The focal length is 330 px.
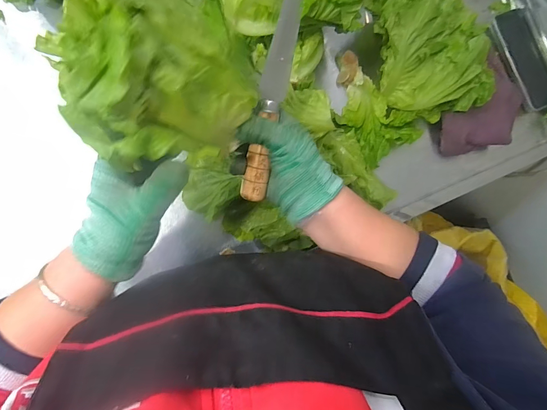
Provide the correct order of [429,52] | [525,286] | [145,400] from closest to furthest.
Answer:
[145,400]
[429,52]
[525,286]

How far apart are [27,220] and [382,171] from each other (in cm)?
51.8

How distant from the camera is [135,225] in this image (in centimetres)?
23.8

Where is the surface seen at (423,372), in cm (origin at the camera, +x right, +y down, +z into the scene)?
(8.5, 9.4, 19.2)

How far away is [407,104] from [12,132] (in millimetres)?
541

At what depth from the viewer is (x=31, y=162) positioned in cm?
45.7

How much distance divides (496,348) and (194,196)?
0.354 m

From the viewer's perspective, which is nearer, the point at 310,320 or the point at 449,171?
the point at 310,320

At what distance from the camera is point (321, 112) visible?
38.5 centimetres

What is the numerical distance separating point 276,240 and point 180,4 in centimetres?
28.3

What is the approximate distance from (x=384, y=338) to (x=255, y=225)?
0.831 feet

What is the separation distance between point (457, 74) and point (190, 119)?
0.381 meters

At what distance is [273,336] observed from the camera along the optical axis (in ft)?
0.715

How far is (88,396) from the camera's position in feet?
0.641

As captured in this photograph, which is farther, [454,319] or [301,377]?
[454,319]

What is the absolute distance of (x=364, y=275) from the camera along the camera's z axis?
0.268m

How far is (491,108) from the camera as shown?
0.456 m

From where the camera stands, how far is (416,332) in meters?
0.211

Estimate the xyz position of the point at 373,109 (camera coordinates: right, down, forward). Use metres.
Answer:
(0.143, -0.136, 0.460)

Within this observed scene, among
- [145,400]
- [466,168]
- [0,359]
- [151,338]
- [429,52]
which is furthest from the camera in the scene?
[466,168]

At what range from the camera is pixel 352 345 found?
0.214 meters

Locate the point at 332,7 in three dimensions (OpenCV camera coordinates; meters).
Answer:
(0.068, -0.226, 0.363)

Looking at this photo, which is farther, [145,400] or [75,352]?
[75,352]
